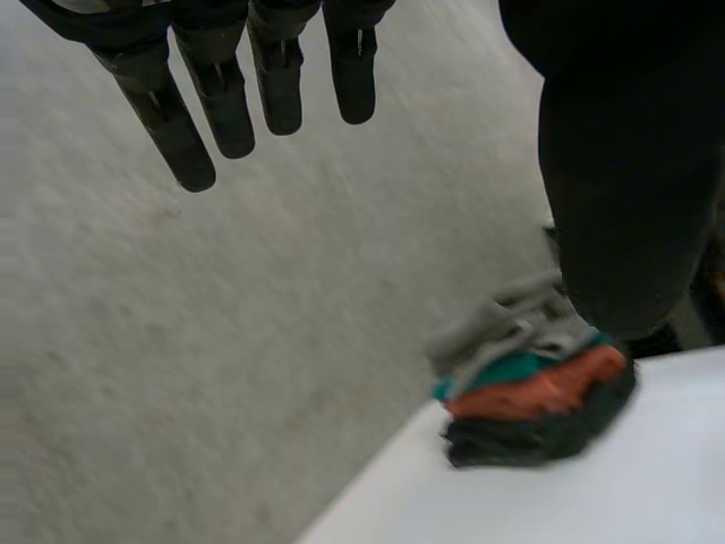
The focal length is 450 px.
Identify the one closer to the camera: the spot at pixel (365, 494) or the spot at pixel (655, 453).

The spot at pixel (655, 453)

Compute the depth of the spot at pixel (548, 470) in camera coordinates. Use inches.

21.5 inches

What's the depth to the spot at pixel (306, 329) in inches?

33.1 inches

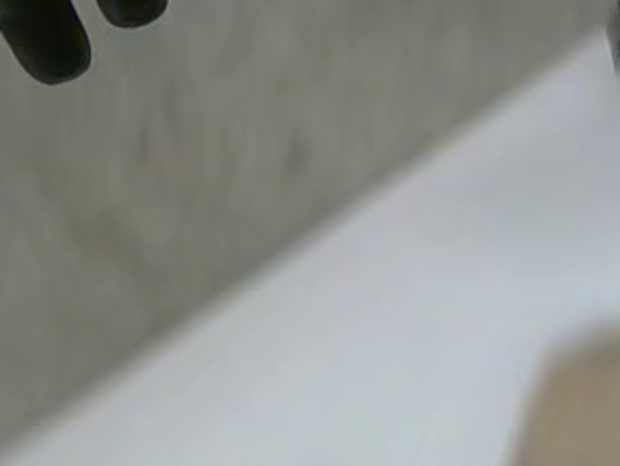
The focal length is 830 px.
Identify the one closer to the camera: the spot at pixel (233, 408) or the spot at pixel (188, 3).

The spot at pixel (233, 408)

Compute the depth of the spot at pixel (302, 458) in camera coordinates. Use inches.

16.7 inches

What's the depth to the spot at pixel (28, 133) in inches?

25.0 inches

